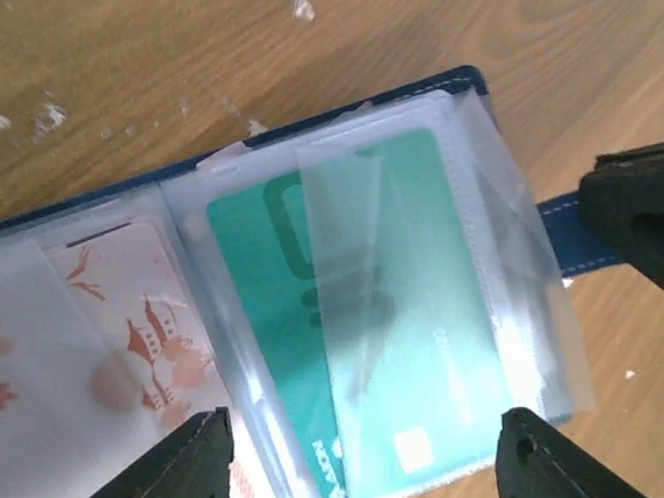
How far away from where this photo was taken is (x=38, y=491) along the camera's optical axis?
0.107m

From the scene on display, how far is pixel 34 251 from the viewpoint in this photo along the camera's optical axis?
0.110 m

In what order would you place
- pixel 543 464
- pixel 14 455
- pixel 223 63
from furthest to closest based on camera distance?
pixel 223 63 > pixel 14 455 > pixel 543 464

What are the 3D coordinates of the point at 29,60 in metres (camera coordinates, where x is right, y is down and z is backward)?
(-0.062, -0.039, -0.112)

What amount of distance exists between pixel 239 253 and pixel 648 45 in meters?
0.183

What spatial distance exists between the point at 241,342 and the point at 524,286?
6.9 cm

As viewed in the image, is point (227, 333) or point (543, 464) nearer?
point (543, 464)

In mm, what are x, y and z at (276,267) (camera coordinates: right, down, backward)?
(-12, 4, -120)

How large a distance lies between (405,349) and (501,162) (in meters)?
0.050

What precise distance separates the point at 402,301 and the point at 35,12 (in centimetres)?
9.9

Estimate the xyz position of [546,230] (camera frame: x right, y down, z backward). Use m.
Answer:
(0.054, -0.005, -0.132)

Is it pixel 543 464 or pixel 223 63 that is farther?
pixel 223 63

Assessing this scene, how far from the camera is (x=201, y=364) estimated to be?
118 millimetres

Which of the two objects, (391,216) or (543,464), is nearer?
(543,464)

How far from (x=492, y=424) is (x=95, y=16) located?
0.434 feet

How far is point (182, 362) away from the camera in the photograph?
0.382 ft

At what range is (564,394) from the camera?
13.4 cm

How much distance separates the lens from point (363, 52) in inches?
5.73

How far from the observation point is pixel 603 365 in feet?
0.643

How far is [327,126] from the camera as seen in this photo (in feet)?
0.391

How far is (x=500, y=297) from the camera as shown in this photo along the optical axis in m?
0.127

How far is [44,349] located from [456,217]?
92 mm

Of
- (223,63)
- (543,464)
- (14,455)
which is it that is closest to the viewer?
(543,464)
